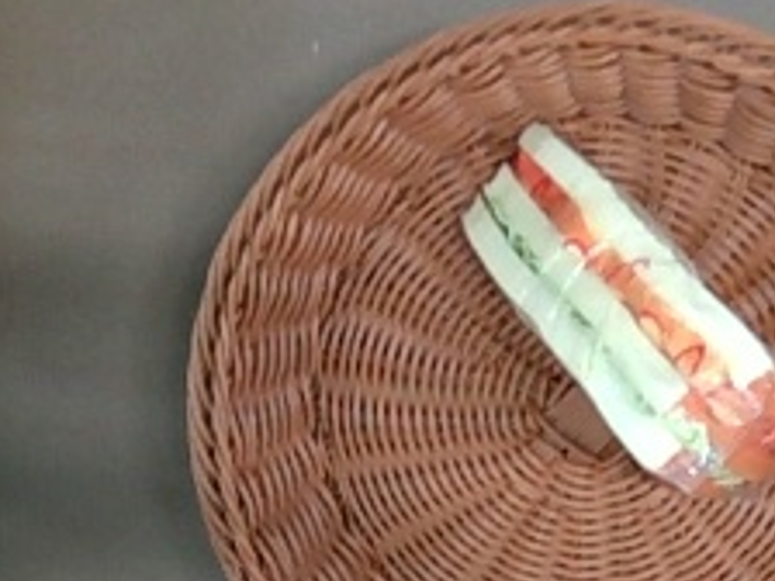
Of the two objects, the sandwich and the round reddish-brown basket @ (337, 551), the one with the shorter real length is the sandwich.
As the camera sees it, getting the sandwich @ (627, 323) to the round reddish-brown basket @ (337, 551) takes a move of 11.0 centimetres left, 8.0 centimetres down and 11.4 centimetres forward.
